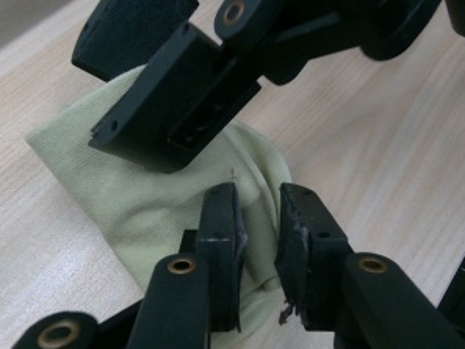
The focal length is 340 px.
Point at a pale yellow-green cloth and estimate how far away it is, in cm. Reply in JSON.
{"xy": [140, 202], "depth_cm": 9.5}
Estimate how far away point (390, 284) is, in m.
0.060
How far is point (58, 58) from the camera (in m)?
0.148
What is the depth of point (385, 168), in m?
0.148
